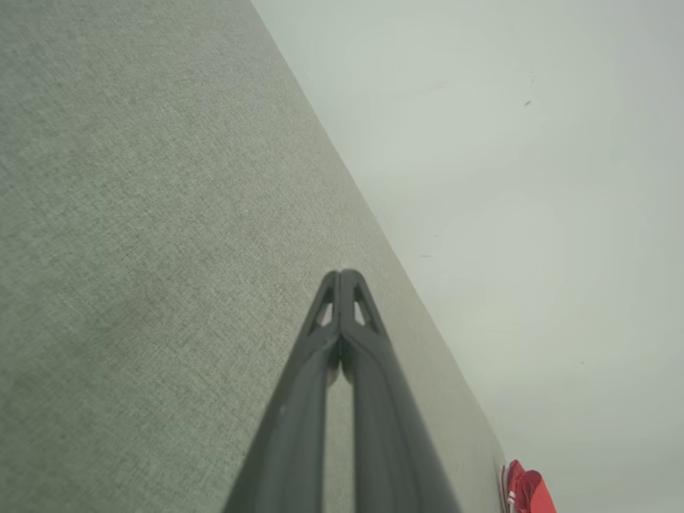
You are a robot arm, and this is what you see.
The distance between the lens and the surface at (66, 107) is 6.3 in.
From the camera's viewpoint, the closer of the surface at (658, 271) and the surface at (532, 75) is the surface at (532, 75).
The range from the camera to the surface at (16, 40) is 6.0 in.
